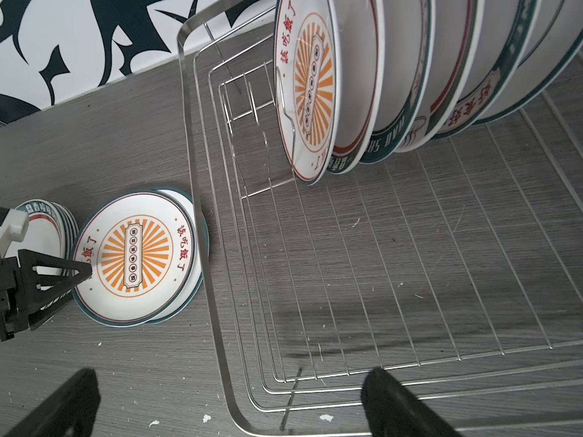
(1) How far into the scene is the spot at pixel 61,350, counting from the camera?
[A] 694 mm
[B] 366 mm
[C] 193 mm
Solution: [B] 366 mm
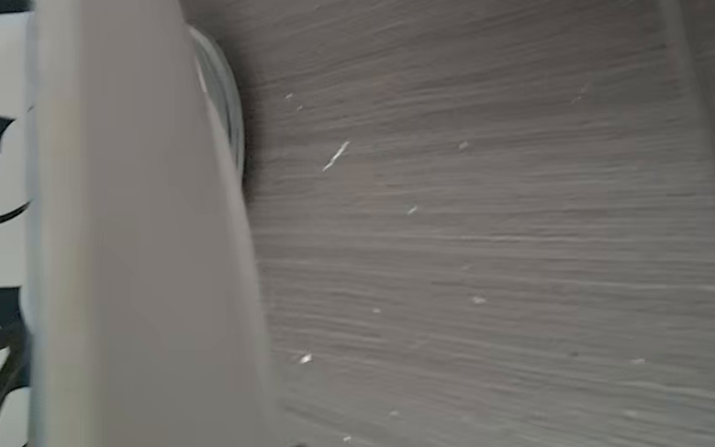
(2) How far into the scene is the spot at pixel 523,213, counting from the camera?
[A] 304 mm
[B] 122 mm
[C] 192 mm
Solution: [A] 304 mm
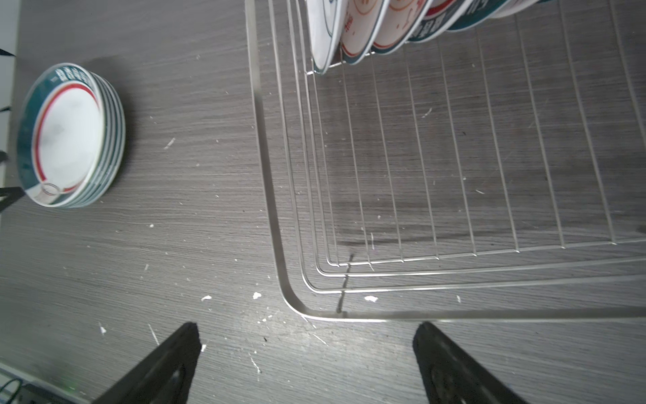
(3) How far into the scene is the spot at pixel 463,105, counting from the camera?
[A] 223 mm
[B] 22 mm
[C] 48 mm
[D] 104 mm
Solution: [A] 223 mm
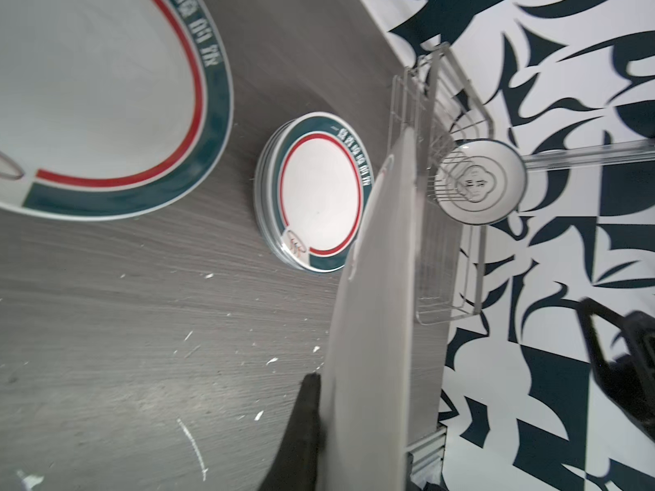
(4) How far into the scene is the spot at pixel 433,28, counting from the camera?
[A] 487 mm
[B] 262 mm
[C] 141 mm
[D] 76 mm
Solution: [A] 487 mm
